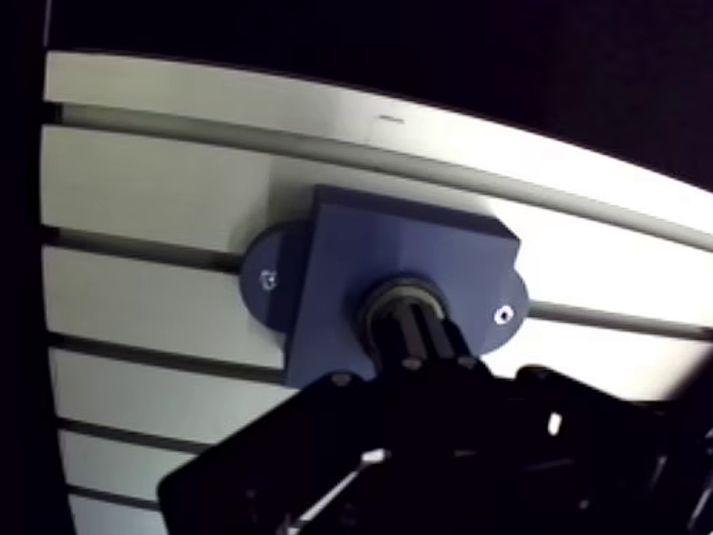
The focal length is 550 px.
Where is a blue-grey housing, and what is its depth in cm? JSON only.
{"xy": [343, 278], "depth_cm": 19.1}
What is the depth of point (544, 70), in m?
0.19
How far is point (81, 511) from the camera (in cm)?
27.1
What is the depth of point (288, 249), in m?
0.20
